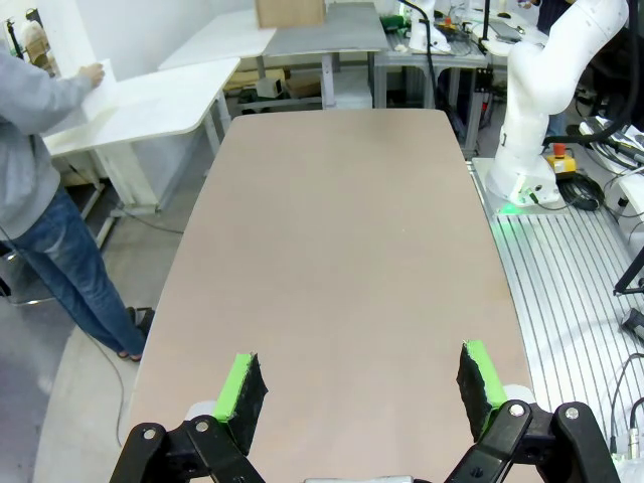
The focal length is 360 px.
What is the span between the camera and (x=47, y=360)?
4.996ft

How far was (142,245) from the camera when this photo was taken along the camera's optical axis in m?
2.028

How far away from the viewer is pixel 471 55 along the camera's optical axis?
1.646 metres

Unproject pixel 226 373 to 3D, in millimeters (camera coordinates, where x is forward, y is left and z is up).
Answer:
(510, 153, -169)

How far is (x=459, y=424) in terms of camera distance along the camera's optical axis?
44.0cm

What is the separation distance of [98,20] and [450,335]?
6.802 ft

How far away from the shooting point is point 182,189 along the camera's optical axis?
7.647 feet

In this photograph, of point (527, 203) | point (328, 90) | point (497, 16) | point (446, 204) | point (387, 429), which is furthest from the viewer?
point (497, 16)

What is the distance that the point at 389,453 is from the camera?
42.5cm

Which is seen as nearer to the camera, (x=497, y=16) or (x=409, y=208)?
(x=409, y=208)

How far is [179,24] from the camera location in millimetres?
2174

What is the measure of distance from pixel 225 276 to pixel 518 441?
1.967 ft

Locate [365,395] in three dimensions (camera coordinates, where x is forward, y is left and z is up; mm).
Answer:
(479, -50, -187)

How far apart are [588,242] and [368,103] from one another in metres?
1.775

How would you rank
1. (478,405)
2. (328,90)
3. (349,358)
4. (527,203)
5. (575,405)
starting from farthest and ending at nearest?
(328,90) > (527,203) > (349,358) > (478,405) > (575,405)

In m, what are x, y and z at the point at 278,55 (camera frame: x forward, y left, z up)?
(1.604, 0.256, 1.020)

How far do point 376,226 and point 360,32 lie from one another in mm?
1618

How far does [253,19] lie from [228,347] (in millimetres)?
2504

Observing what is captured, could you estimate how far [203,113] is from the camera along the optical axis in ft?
3.492

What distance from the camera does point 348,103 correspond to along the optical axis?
7.241 feet

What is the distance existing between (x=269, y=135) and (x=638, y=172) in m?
1.114

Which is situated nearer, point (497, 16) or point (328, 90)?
point (328, 90)
